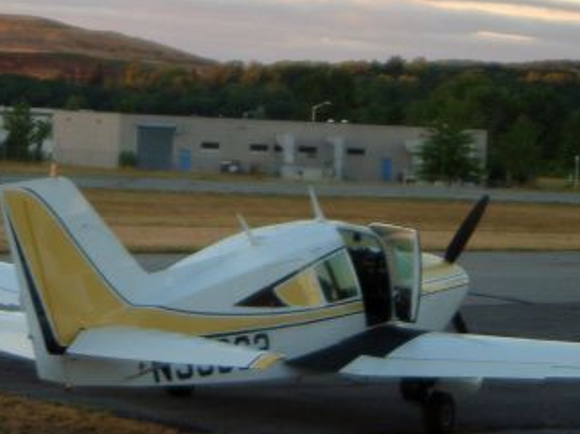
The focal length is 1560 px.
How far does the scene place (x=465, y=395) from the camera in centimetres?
1520

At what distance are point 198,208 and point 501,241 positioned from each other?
12975mm

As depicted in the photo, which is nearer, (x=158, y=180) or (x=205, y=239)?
(x=205, y=239)

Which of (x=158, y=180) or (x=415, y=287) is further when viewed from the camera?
(x=158, y=180)

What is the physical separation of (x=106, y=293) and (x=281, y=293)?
180cm

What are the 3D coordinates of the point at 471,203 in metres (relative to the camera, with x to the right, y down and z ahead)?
(7.71, -0.58, 66.88)

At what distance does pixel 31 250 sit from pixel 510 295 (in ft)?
53.1

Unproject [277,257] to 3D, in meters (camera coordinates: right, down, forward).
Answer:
(-0.11, 0.35, 13.54)

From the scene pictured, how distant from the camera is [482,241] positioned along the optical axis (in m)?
40.9

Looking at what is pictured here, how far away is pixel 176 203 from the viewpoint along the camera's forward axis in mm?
53242

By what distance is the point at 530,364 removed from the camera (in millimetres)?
13135

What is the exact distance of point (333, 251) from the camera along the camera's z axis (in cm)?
1406

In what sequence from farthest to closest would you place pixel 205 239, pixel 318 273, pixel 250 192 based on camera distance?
pixel 250 192, pixel 205 239, pixel 318 273

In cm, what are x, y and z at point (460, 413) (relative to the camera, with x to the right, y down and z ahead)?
(164, 190, 1526)

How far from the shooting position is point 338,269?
46.1 ft

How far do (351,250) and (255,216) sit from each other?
34270mm

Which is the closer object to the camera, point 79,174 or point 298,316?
point 298,316

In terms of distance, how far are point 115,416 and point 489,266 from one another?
65.3ft

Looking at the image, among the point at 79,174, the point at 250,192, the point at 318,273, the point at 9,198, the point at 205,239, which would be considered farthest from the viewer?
the point at 79,174

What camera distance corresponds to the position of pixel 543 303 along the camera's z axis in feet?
84.4

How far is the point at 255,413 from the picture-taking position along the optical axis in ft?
46.4

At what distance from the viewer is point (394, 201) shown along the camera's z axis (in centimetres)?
6419

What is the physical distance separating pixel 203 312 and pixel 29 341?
5.38 feet
